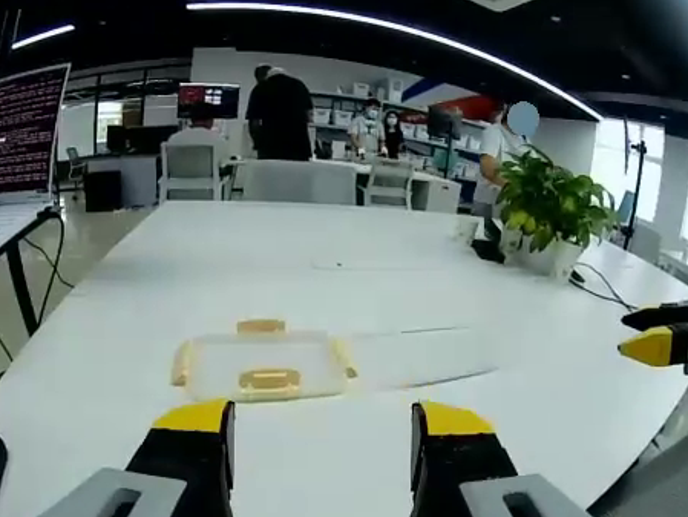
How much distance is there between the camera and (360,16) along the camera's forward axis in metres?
3.563

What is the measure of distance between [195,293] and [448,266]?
548 mm

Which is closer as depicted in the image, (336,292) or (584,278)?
(336,292)

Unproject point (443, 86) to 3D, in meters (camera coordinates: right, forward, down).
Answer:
(2.160, 5.962, -3.609)

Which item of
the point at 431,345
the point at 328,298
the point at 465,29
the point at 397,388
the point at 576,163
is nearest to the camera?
the point at 397,388

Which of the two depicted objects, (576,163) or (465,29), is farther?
(576,163)

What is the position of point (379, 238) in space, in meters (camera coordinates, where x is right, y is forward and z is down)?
(0.096, 0.883, -0.054)

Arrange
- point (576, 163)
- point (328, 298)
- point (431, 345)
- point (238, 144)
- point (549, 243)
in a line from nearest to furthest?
point (431, 345) < point (328, 298) < point (549, 243) < point (238, 144) < point (576, 163)

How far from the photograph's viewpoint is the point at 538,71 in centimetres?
425.6

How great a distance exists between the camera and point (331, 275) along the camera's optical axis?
24.11 inches

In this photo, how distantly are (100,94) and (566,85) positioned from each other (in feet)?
28.500

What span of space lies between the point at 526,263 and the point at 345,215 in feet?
1.998

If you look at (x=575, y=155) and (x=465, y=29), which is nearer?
(x=465, y=29)

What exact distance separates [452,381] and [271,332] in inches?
9.08

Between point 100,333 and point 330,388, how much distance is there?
309mm

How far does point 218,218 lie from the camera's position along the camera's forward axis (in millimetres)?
896

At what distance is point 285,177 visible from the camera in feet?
4.042

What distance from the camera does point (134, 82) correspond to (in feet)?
14.597

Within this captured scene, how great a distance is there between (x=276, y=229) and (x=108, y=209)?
4.339m

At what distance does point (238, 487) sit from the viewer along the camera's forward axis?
7.89 inches

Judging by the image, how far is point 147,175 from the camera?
12.966 feet

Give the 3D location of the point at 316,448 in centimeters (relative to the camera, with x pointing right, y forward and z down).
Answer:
(-2.2, 25.3, 16.9)

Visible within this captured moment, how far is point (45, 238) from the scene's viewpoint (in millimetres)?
2446
